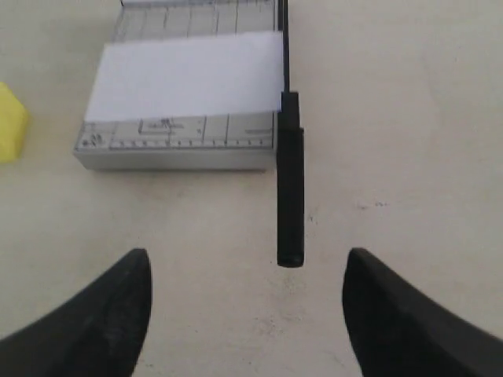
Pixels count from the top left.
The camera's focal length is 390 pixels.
- Is nudging the yellow cube seen at (14, 115) to the left in the camera frame the way to close the gap between it and the gripper?
= no
- A person stands in front of the camera, facing it. Which of their hands, left or right, is farther from the yellow cube seen at (14, 115)?
= left
